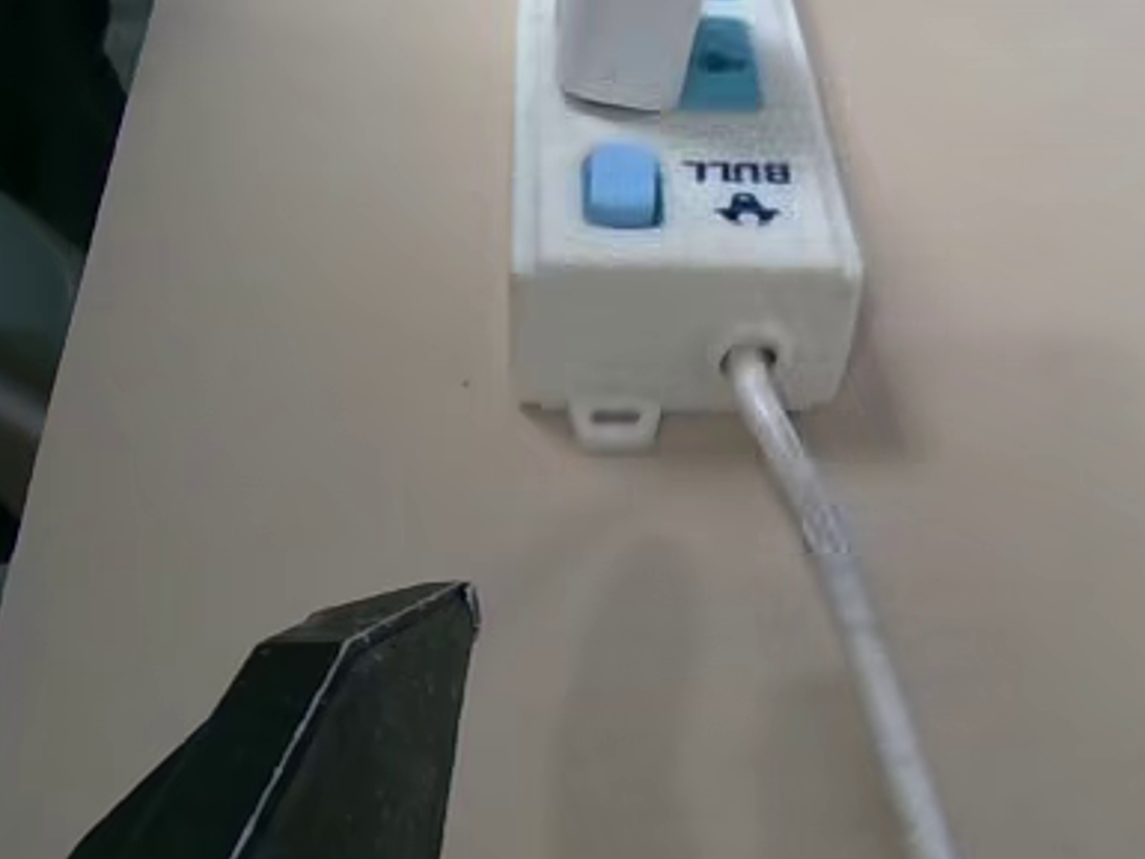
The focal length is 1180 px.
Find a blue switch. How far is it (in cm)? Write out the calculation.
Pixel: (620, 170)
Edge pixels: (584, 185), (658, 185)
Size in pixels = 658 - 584 = 74 px
True size ~ 1.1 cm
Distance = focal length * true size / size in pixels = 1180 * 1.1 / 74 = 17.5 cm
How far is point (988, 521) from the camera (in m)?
0.195
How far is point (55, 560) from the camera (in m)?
0.170
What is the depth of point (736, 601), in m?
0.185
